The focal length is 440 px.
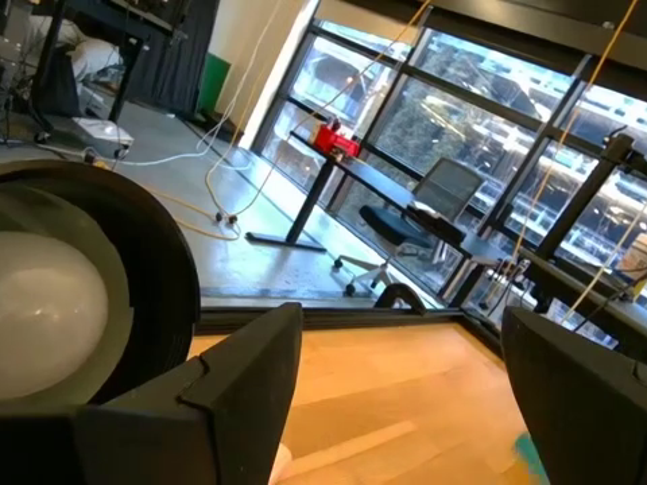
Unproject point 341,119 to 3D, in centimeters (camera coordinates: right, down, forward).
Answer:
(19.6, -126.2, 448.3)

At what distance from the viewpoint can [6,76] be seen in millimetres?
2201

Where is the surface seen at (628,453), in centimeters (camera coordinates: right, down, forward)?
(4.4, 3.1, 5.9)

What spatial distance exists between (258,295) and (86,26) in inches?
84.55

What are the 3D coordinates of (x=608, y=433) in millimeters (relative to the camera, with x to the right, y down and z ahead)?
(44, 29, 63)

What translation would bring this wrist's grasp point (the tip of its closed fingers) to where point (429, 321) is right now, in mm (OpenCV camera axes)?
(159, 112, 610)

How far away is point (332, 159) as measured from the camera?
2.614m

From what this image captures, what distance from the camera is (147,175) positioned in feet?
10.403

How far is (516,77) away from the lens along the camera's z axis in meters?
3.428

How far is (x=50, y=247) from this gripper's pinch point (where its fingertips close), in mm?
127

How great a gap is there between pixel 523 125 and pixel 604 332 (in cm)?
279.6

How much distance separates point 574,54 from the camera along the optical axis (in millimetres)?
3125

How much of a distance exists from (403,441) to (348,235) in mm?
3734

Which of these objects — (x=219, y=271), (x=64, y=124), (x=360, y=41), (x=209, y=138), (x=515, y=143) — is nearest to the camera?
(x=219, y=271)

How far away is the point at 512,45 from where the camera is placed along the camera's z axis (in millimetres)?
3419

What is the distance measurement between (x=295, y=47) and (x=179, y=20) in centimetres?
226.4

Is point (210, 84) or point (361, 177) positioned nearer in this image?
point (361, 177)

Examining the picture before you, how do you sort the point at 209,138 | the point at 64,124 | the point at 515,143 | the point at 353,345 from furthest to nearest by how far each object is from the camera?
the point at 209,138 > the point at 515,143 > the point at 64,124 > the point at 353,345

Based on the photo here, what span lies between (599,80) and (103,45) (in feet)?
11.491

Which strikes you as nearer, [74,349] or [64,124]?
[74,349]

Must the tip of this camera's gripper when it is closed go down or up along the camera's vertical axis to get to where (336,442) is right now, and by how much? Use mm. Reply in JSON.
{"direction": "down", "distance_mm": 150}

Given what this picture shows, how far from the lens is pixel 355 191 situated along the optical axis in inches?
165.21

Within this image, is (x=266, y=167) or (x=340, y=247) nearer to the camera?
(x=340, y=247)

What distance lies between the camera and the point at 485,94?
11.752 ft

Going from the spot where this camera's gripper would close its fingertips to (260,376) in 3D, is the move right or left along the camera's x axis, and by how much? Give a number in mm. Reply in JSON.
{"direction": "left", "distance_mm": 30}

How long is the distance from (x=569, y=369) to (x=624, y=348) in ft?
3.633

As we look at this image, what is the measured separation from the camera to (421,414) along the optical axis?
18.44 inches
